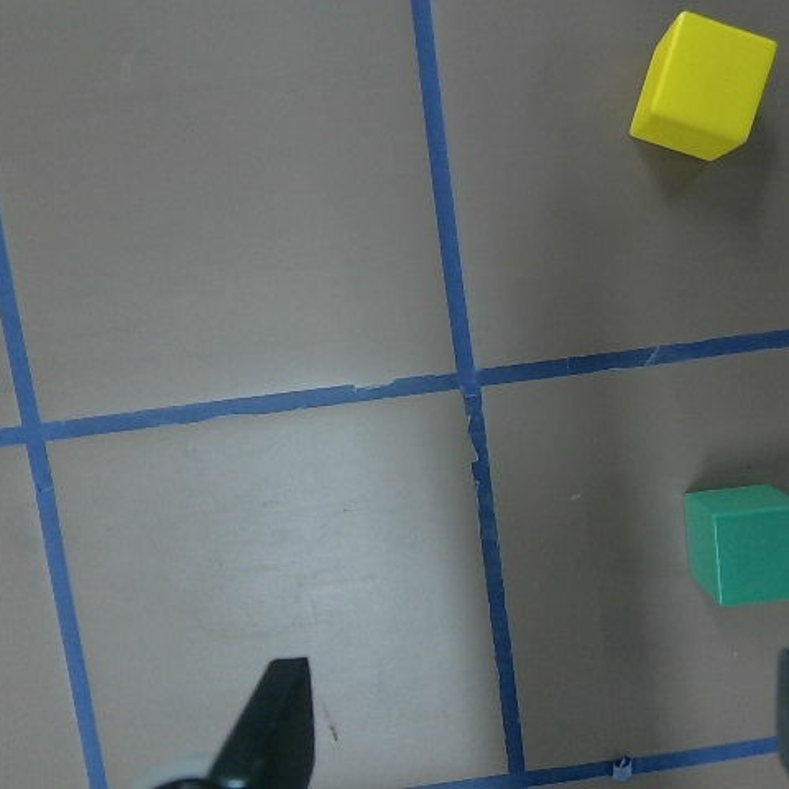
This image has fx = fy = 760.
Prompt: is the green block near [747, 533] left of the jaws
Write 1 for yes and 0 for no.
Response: 0

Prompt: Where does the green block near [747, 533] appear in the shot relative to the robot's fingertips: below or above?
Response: above

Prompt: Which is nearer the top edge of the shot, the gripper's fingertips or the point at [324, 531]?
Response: the point at [324, 531]

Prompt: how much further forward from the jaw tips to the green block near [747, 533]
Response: 22.9 centimeters

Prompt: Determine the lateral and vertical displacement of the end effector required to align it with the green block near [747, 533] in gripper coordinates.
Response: 12.3 centimeters right and 3.8 centimeters down

